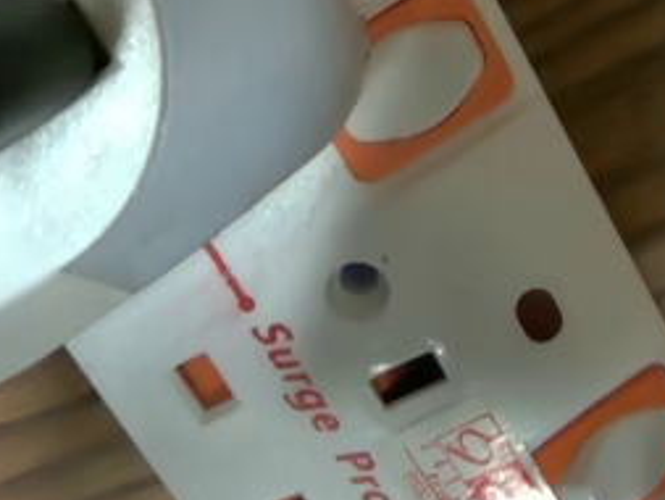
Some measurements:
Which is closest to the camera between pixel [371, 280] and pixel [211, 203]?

Pixel [211, 203].

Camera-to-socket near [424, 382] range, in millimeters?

103 millimeters.

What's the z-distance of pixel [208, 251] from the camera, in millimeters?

99 millimeters.

